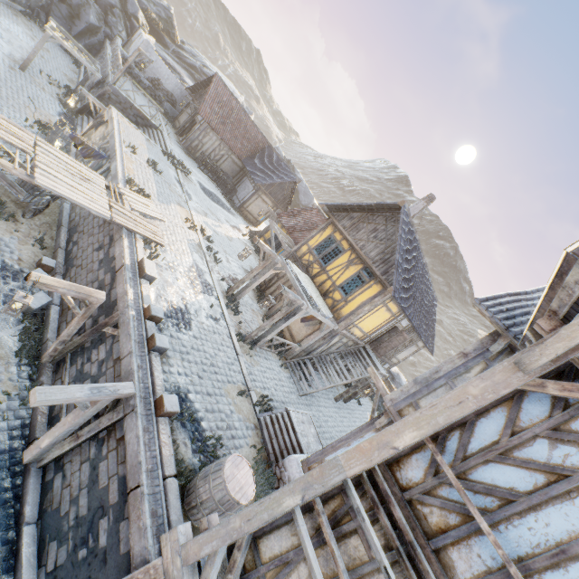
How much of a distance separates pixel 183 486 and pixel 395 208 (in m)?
13.6

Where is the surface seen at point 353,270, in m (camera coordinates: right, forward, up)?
(3.22, 14.62, 0.94)

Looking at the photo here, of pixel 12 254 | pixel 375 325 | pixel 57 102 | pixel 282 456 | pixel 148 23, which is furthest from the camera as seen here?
pixel 148 23

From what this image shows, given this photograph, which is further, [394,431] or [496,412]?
[496,412]

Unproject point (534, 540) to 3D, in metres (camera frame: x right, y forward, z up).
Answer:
(2.66, 3.15, -2.73)

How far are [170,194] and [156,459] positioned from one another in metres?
13.5

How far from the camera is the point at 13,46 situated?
18781 millimetres

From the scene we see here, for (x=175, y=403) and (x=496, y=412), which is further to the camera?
(x=175, y=403)

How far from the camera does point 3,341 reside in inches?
313

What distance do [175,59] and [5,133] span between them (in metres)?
37.2

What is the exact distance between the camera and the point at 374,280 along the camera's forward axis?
45.4 ft

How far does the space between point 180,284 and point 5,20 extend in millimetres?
26316

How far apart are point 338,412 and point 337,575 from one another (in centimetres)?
1208

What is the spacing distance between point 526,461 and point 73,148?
22.0m

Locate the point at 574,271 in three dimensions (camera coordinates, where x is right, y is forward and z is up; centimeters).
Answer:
(252, 256, 16)

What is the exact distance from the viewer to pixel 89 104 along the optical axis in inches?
780

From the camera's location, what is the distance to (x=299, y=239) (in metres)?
21.4

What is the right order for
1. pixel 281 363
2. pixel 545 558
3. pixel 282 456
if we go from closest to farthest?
pixel 545 558
pixel 282 456
pixel 281 363

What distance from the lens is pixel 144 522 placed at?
4.96 meters

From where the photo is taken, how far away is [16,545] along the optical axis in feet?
19.0

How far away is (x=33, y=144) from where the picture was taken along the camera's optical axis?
842cm

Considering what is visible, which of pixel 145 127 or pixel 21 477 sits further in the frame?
pixel 145 127

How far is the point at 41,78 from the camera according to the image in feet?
63.0
